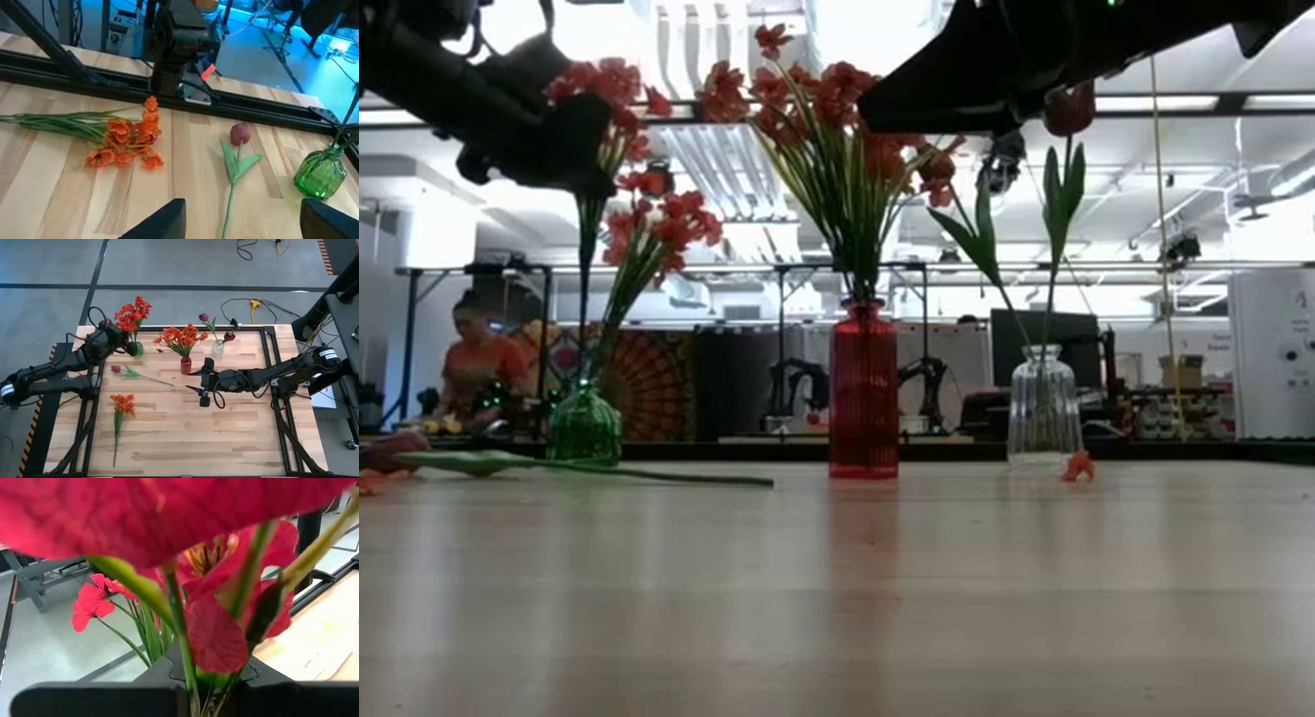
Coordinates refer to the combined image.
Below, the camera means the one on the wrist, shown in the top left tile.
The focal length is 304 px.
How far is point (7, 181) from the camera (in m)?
0.341
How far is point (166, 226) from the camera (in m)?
0.080
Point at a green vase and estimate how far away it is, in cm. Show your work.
Pixel: (321, 175)
Opposite edges: (303, 192), (338, 157)
Apparent size = √((338 − 303)² + (192 − 157)²) = 49 px
Real size ≈ 7.6 cm
Depth = focal length × real size / apparent size = 304 × 7.6 / 49 = 47.2 cm
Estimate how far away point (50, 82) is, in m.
0.497
